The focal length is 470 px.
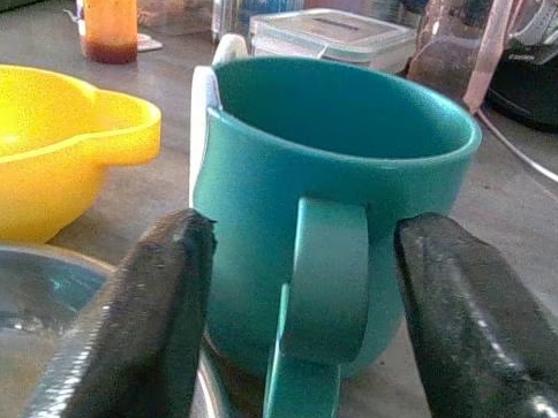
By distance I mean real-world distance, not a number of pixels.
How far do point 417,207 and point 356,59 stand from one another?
27.2 cm

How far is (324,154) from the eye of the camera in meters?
0.104

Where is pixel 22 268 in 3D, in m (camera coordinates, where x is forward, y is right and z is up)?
(0.151, -0.084, -0.020)

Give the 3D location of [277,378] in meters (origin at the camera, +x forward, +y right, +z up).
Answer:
(0.103, 0.000, -0.037)

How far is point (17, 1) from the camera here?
555 millimetres

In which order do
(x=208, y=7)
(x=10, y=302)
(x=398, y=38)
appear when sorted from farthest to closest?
(x=208, y=7)
(x=398, y=38)
(x=10, y=302)

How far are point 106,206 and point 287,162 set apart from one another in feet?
0.514

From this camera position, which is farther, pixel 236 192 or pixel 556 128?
pixel 556 128

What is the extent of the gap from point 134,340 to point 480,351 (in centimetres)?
4.6

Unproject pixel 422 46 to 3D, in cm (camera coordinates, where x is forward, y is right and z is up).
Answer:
(43.2, 13.2, 15.1)

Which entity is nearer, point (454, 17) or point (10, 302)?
point (10, 302)

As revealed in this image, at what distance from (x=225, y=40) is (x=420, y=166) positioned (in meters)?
0.086

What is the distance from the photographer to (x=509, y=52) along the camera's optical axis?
452mm

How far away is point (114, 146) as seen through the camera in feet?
0.612

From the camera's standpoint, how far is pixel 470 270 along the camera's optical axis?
73mm

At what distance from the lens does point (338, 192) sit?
0.350ft

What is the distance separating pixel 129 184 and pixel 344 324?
0.639 ft

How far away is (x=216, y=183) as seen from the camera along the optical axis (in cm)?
12.5

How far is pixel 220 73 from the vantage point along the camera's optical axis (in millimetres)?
150

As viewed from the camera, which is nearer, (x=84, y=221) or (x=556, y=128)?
(x=84, y=221)

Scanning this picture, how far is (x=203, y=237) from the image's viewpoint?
0.335 feet

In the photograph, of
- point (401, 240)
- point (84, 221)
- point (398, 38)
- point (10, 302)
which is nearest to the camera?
point (401, 240)

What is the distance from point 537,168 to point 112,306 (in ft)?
1.210
